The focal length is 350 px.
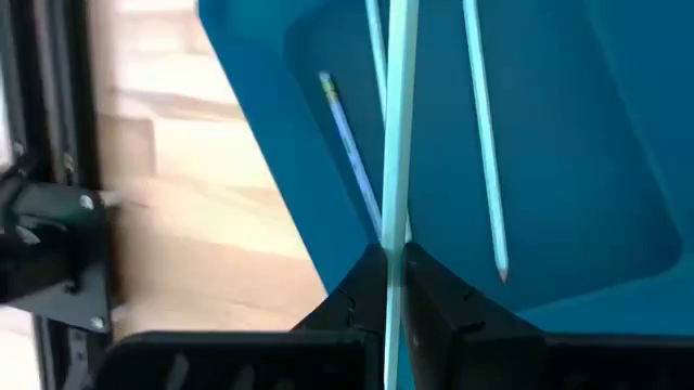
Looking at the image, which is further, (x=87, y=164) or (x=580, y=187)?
(x=87, y=164)

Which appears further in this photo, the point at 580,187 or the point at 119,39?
the point at 119,39

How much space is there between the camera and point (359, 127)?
0.750 ft

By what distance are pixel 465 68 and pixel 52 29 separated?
30.7 centimetres

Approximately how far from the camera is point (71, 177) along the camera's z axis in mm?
287

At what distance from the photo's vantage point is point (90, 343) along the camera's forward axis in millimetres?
312

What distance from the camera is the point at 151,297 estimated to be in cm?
31.2

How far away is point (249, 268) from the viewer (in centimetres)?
27.5

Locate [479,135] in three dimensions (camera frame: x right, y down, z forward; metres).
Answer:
(0.077, -0.037, 0.209)

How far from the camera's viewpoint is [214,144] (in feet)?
0.867

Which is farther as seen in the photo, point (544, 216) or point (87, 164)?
point (87, 164)

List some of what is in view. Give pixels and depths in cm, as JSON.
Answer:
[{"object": "light-blue pencil", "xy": [396, 129], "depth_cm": 9.1}]

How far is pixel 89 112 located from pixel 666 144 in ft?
1.306

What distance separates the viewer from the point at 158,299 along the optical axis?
0.309 m

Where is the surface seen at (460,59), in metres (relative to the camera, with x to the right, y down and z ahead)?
(0.065, -0.082, 0.205)

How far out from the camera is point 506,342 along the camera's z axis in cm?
4.0

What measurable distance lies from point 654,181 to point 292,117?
206mm

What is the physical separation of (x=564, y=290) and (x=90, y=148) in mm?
370
